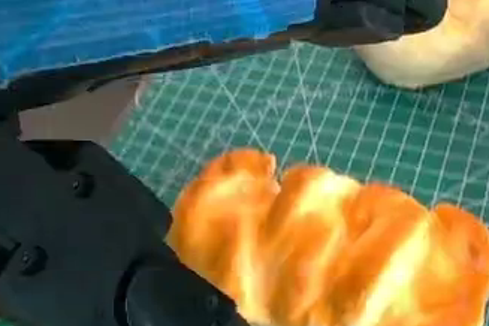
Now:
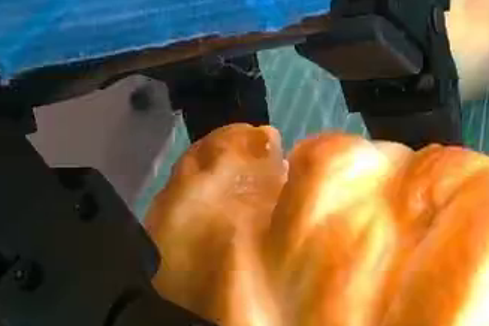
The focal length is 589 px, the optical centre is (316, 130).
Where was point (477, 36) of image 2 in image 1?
[446, 39]
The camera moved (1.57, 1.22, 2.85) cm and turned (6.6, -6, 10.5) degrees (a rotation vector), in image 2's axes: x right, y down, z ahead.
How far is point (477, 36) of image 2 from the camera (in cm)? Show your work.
Same point in image 1: (446, 39)
Lens distortion: small
Corrected for the turn = (446, 39) rotated by (-6.6, 6, -10.5) degrees = (497, 78)
Shift in y = 78 − 36 = 42 px
Pixels from centre = 78 − 130 = -52 px
Depth = (focal length × move down − pixels from centre × move ahead) ÷ shift = (589 × 1.22 − (-52) × 2.85) ÷ 42 = (718.58 − (-148.2)) ÷ 42 = 866.78 ÷ 42 = 20.6 cm
